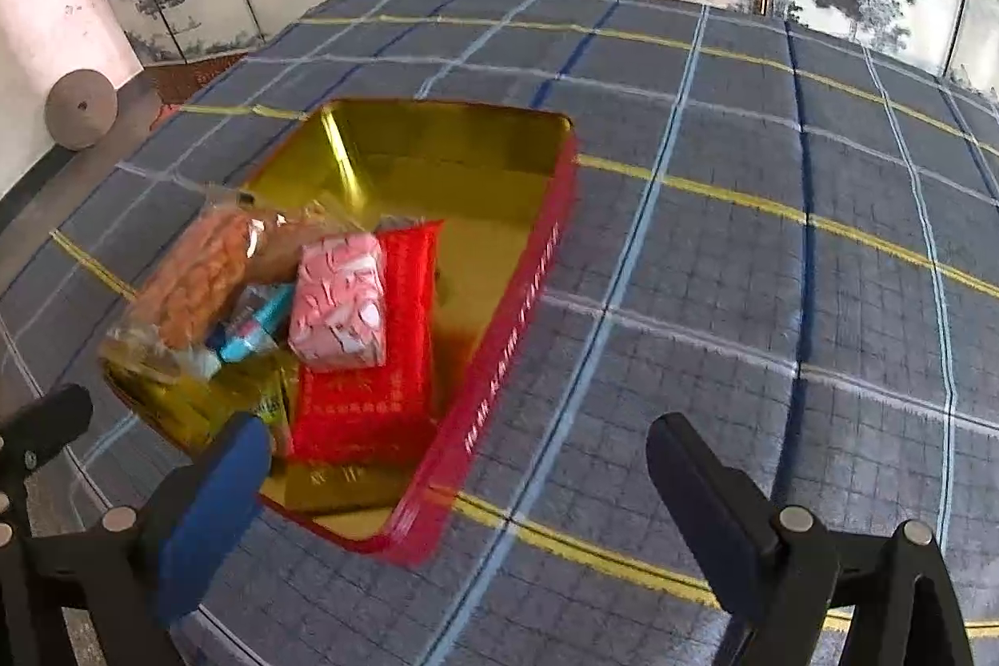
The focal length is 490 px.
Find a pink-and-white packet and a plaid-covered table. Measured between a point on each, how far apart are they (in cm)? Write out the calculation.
Pink-and-white packet: at (338, 313), depth ≈ 16.5 cm
Plaid-covered table: at (826, 329), depth ≈ 19.6 cm
Offset in the image plane ≈ 22.9 cm
Depth offset = 19.6 - 16.5 = 3.1 cm
Distance = √(offset in the image plane² + depth offset²) = √(22.9² + 3.1²) = 23.1 cm
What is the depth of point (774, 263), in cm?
22.8
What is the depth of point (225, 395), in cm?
21.3
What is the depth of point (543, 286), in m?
0.244
